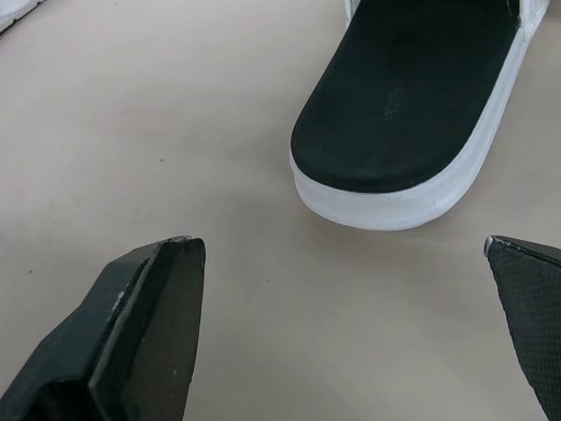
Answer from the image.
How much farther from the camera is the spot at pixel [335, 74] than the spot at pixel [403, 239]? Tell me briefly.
By about 2.8 cm.

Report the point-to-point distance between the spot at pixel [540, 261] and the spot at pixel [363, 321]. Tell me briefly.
6.6 cm or so.

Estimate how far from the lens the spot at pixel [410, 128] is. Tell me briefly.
I'd estimate 14.3 cm.

